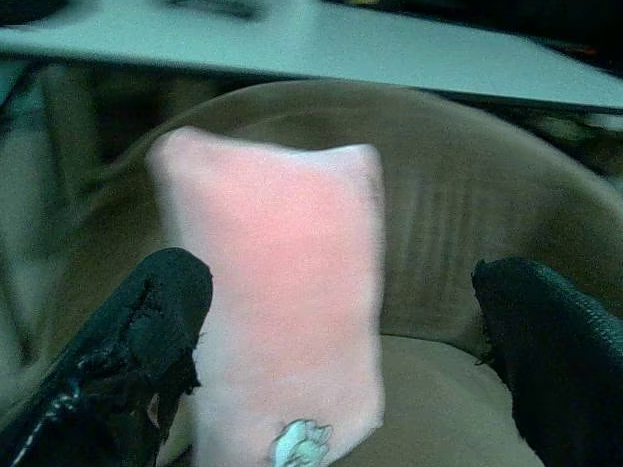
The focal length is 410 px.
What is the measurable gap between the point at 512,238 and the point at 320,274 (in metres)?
0.380

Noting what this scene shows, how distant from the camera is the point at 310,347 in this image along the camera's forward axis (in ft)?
1.405

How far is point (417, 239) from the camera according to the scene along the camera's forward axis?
63.7 centimetres

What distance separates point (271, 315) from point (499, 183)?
43.7 cm

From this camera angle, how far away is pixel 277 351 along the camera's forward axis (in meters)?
0.410

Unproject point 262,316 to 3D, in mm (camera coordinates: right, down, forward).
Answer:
(-48, 81, 398)

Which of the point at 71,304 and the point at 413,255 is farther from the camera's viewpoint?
the point at 413,255

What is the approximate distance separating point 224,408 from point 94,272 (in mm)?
191

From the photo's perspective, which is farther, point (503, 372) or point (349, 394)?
point (349, 394)

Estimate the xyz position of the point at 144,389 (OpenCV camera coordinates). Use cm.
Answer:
(-2.8, 2.6, 6.8)

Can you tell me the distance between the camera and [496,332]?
0.309 ft

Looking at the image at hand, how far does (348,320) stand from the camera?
1.492 ft

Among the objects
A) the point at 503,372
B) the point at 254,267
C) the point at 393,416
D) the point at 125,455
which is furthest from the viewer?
the point at 393,416

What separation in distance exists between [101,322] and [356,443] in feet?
1.677

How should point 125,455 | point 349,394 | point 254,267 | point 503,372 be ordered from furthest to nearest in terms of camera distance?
point 349,394 > point 254,267 > point 503,372 > point 125,455

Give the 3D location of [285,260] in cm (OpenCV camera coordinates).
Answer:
(-2.6, 2.7, 40.1)

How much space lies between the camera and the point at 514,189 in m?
0.637

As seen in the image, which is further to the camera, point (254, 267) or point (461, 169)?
point (461, 169)

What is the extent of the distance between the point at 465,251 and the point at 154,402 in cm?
64.0

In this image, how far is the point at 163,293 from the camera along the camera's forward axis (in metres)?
0.078

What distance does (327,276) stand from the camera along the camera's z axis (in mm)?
429

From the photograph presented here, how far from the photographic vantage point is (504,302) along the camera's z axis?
90 mm

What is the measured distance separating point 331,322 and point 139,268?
0.375m
